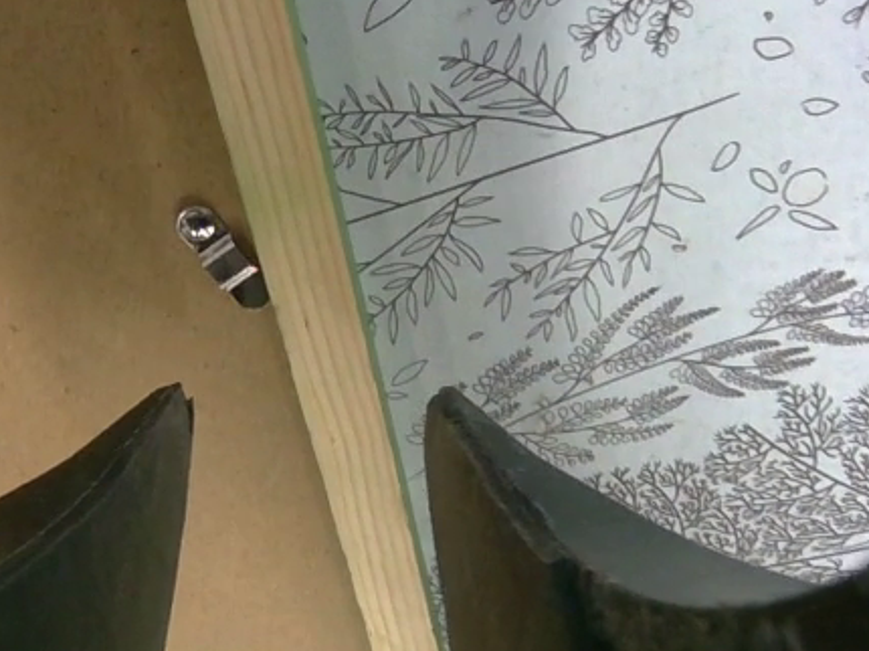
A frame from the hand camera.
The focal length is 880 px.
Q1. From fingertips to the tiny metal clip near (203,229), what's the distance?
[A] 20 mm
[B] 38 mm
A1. B

